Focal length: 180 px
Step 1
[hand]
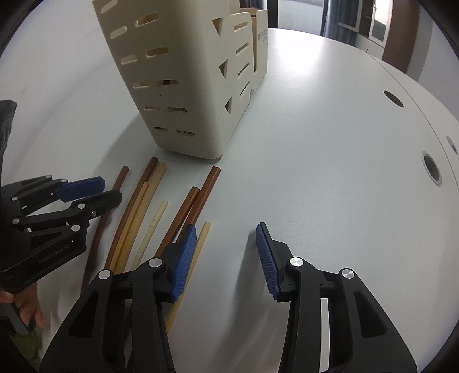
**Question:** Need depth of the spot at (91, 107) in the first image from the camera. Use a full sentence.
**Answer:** From the look of it, the spot at (91, 107) in the first image is 10.5 inches from the camera.

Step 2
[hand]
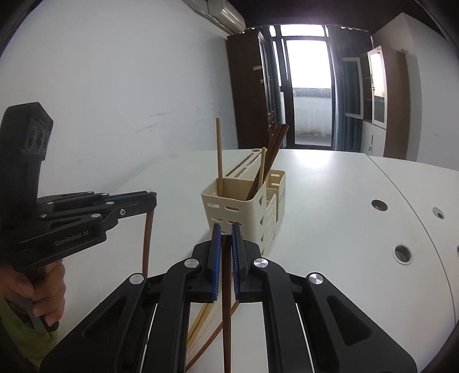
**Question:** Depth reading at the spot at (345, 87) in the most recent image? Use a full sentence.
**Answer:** In camera coordinates, the spot at (345, 87) in the most recent image has a depth of 79.8 inches.

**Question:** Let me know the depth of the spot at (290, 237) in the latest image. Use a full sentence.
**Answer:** The spot at (290, 237) in the latest image has a depth from the camera of 13.1 inches.

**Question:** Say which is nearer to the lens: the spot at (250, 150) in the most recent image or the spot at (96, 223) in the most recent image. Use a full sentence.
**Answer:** Between the spot at (250, 150) in the most recent image and the spot at (96, 223) in the most recent image, the one more in the foreground is the spot at (96, 223) in the most recent image.

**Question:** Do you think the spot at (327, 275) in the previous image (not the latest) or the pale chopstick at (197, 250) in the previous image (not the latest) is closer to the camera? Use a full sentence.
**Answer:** Looking at the spot at (327, 275) in the previous image (not the latest) and the pale chopstick at (197, 250) in the previous image (not the latest), what sits nearer the lens is the spot at (327, 275) in the previous image (not the latest).

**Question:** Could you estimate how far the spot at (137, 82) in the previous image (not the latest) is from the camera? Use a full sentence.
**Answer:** Relative to the camera, the spot at (137, 82) in the previous image (not the latest) sits at a depth of 3.8 inches.

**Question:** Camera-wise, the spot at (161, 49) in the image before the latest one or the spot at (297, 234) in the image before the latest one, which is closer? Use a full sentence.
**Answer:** Between the spot at (161, 49) in the image before the latest one and the spot at (297, 234) in the image before the latest one, the one more in the foreground is the spot at (161, 49) in the image before the latest one.

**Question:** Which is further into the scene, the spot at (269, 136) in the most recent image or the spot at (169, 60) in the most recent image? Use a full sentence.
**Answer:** As for the spot at (269, 136) in the most recent image and the spot at (169, 60) in the most recent image, the farther away is the spot at (269, 136) in the most recent image.

